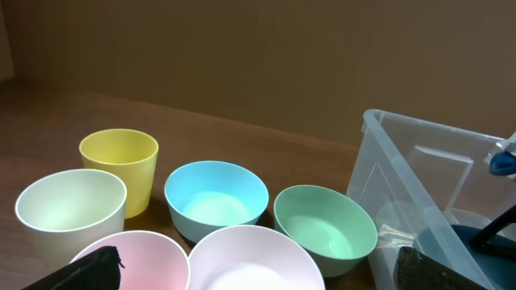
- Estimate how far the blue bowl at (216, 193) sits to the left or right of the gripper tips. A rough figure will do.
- Left 58 millimeters
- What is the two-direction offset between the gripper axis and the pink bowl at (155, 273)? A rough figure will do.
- Left 79 millimeters / down 104 millimeters
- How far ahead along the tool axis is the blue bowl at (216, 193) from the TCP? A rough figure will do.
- 257 millimeters
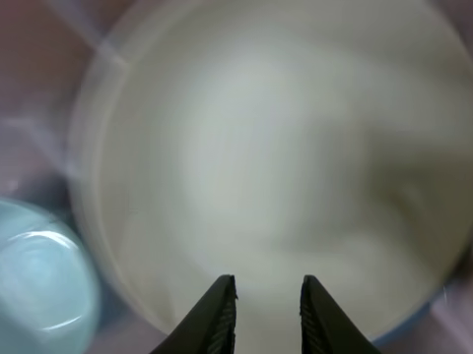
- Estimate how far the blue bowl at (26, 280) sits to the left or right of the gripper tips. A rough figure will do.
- Left 170 millimeters
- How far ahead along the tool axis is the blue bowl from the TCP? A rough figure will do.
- 95 millimeters
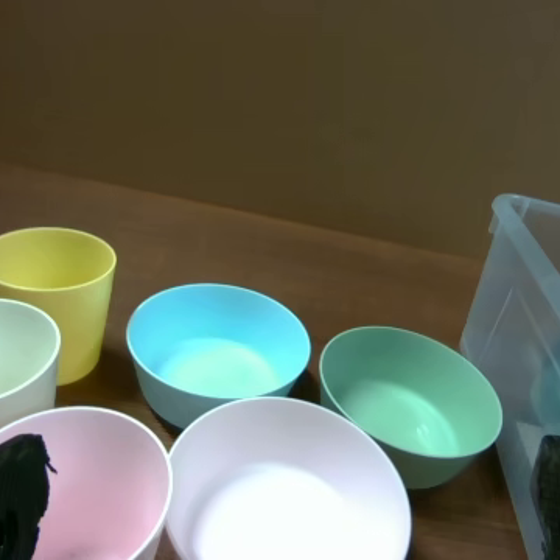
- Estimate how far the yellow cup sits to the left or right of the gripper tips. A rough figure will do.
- Left 165 millimeters
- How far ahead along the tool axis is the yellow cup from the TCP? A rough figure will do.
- 234 millimeters
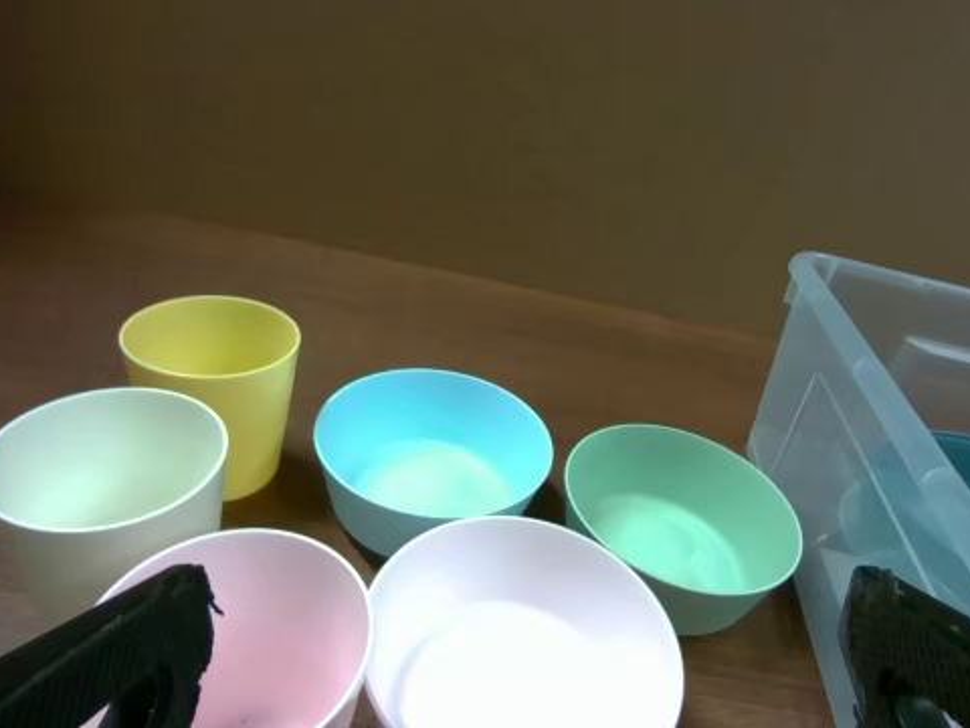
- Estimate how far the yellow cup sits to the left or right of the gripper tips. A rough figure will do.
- Left 165 millimeters
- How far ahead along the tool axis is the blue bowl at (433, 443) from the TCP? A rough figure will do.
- 257 millimeters
